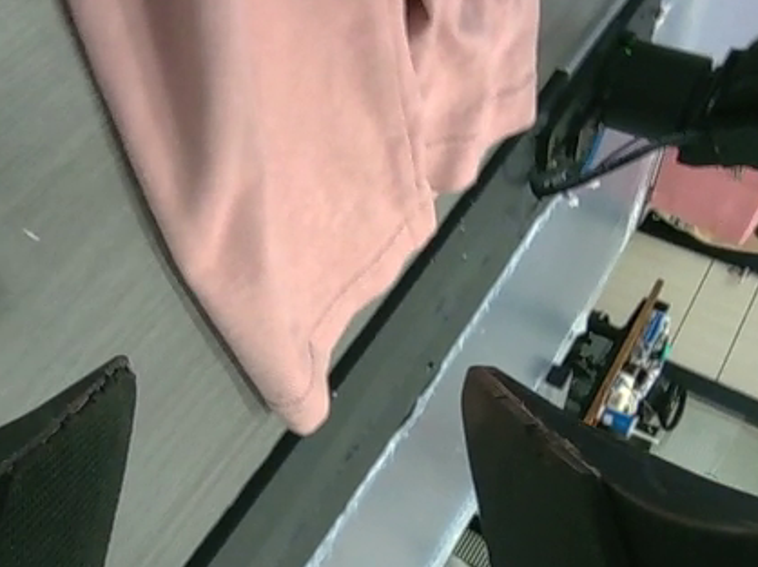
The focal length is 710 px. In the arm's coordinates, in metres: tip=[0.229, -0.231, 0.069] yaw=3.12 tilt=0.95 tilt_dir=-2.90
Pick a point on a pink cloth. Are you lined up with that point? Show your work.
Pink cloth: at (307, 19)
Where the gripper would land if it went straight down: (103, 265)
Offset right in the image ≈ 0.067 m
Offset up in the image ≈ 0.046 m
Image right, in the arm's axes = (cos(yaw), sin(yaw)) = (cos(3.12), sin(3.12)) = (-1.000, 0.022)
Image up, in the arm's axes = (-sin(yaw), cos(yaw)) = (-0.022, -1.000)
Move = offset right × image right + offset up × image up = 0.067 × (-1.000, 0.022) + 0.046 × (-0.022, -1.000) = (-0.068, -0.045) m
New position = tip + move = (0.229, -0.231) + (-0.068, -0.045) = (0.161, -0.276) m
Length of the move = √((-0.068)² + (-0.045)²) = 0.082 m
Lined up (within 0.02 m)? 0.082 ≥ 0.02, so no
